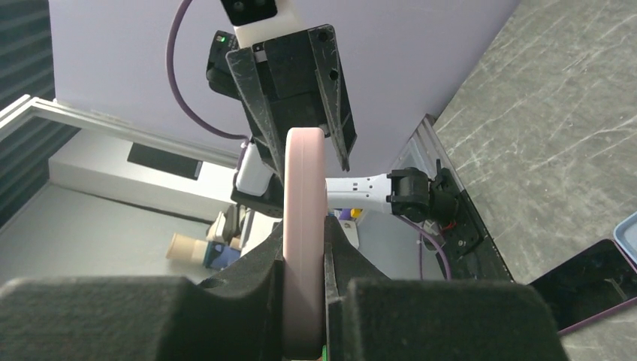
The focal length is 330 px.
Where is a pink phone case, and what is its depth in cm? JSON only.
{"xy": [306, 195], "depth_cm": 10.6}
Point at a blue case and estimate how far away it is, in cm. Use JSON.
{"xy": [622, 229], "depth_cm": 37.0}
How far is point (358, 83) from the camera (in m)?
0.783
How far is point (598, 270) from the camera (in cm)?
37.8
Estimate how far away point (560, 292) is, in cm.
41.1
